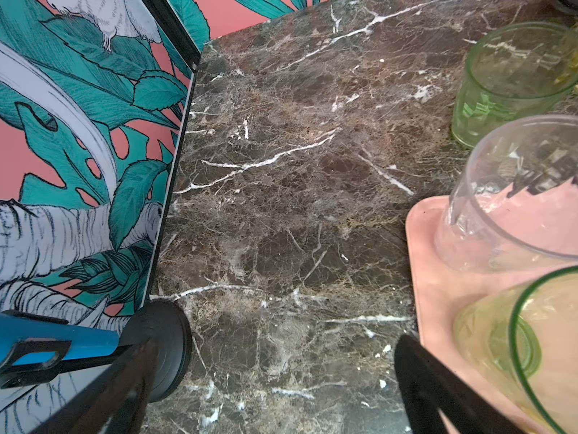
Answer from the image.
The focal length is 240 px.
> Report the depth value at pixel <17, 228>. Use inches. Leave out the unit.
10.0
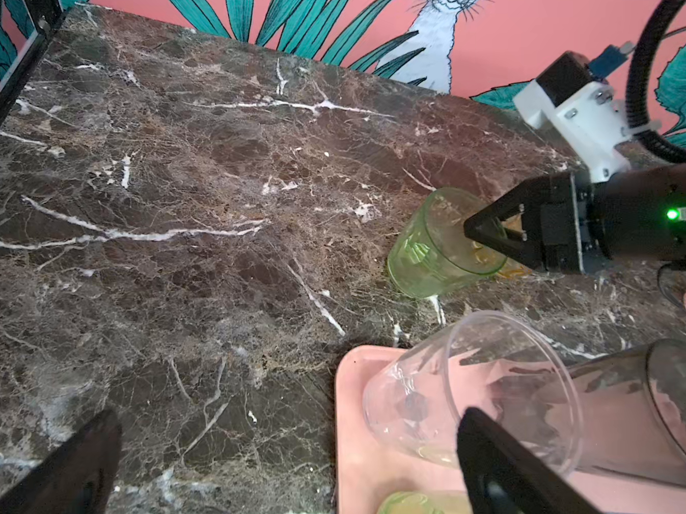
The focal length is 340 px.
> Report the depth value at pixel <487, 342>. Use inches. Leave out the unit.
9.6
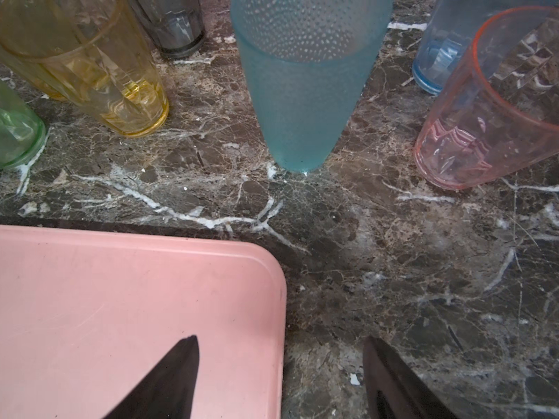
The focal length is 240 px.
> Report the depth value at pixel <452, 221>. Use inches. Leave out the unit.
7.8
